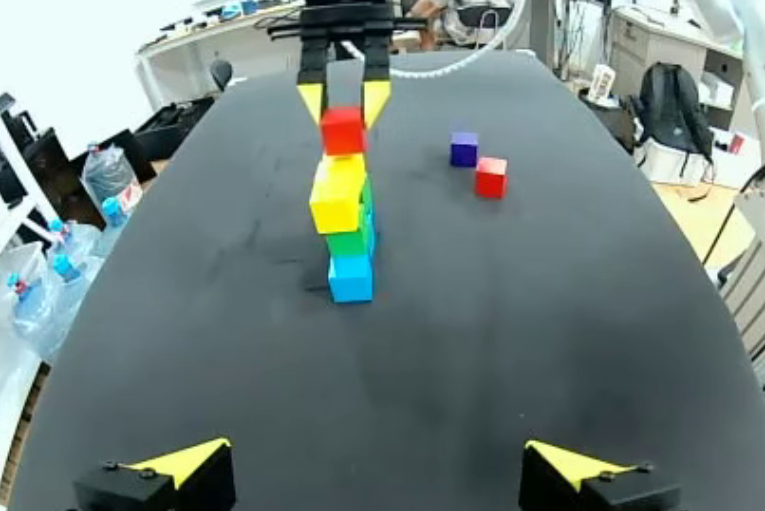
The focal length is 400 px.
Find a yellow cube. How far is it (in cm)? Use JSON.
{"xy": [338, 187], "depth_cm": 28.4}
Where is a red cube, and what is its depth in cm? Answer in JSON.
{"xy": [342, 126], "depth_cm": 28.2}
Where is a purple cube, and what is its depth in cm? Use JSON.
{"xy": [464, 145], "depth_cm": 41.8}
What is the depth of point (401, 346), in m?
0.299
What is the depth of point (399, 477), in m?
0.236
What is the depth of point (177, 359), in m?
0.314
